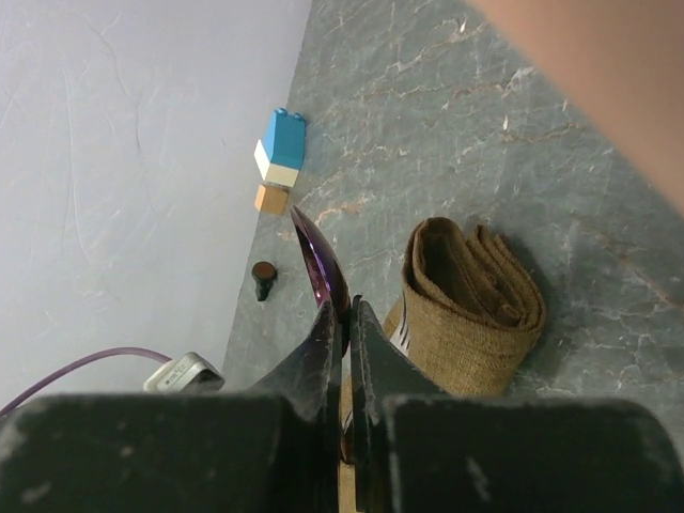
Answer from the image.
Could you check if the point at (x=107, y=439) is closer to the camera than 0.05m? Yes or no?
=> Yes
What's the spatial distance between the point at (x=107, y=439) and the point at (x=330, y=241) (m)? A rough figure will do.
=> 0.34
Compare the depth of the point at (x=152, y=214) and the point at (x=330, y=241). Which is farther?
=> point at (x=152, y=214)
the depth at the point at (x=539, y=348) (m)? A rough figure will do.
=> 0.18
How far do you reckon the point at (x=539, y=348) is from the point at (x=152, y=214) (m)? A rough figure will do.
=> 0.53
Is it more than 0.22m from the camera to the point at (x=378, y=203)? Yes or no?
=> Yes
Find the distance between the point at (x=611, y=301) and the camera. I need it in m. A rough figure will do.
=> 0.16
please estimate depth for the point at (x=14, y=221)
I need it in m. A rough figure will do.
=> 0.54
